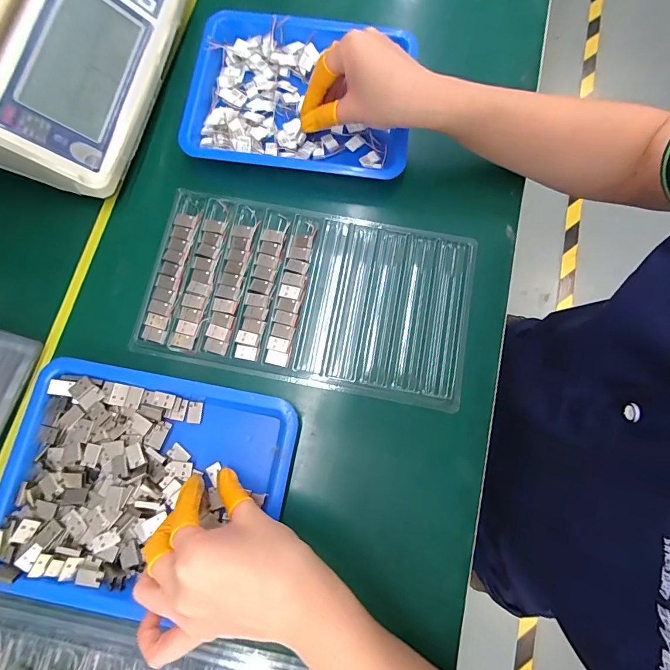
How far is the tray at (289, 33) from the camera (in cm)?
37.7
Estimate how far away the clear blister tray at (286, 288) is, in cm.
34.9
